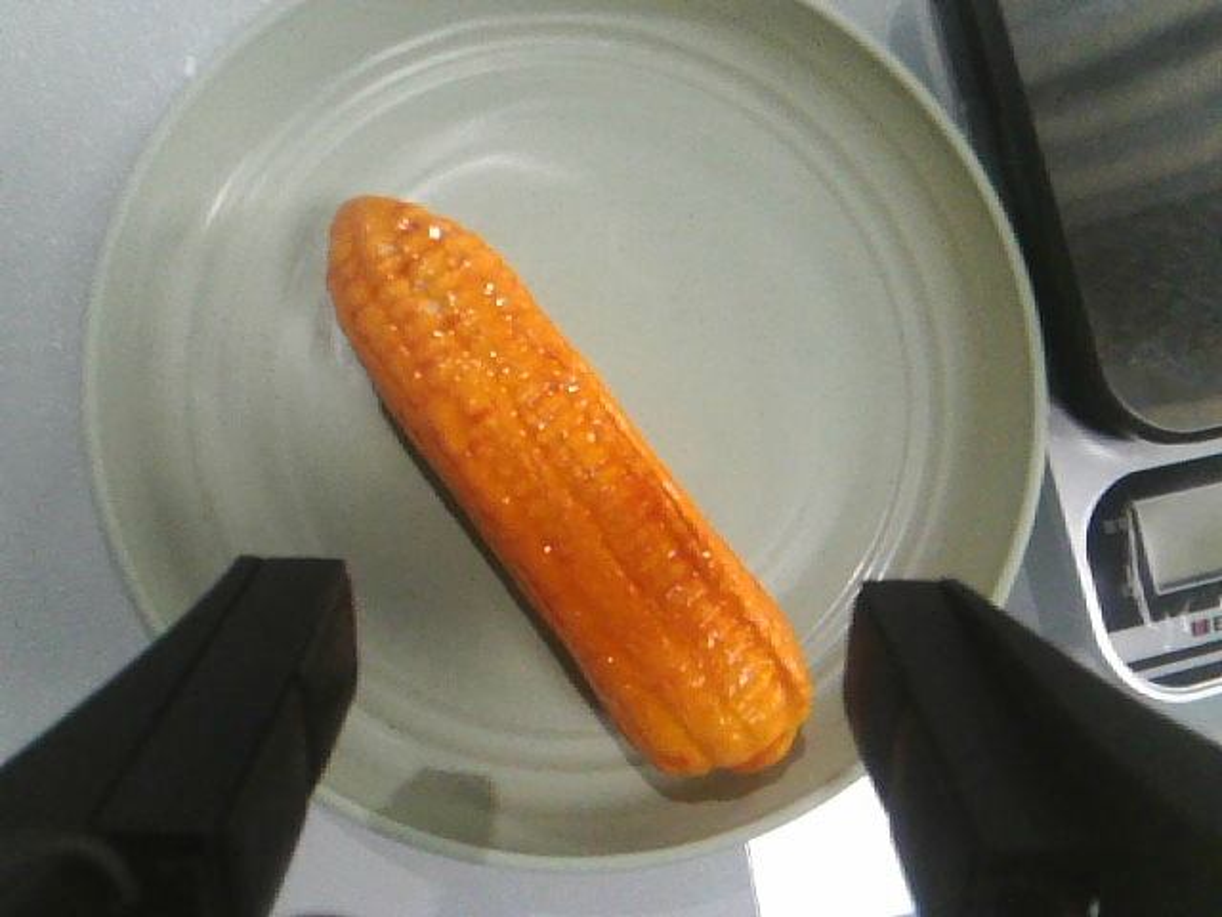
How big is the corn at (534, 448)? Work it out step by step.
Real span ≈ 13.5 cm
Edges: (350, 203), (770, 763)
Apparent span = √((770 − 350)² + (763 − 203)²) = 700 px
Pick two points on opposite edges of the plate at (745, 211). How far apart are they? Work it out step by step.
Real span ≈ 19.4 cm
Edges: (86, 433), (1041, 433)
Apparent span = 1041 − 86 = 955 px
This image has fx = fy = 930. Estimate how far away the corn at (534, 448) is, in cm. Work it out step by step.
Distance = focal length × real span / apparent span = 930 × 13.5 / 700 = 17.9 cm
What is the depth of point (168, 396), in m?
0.190
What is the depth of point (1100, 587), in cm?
21.0
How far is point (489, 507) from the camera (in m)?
0.174
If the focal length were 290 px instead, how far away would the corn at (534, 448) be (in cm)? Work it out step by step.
Distance = focal length × real span / apparent span = 290 × 13.5 / 700 = 5.6 cm
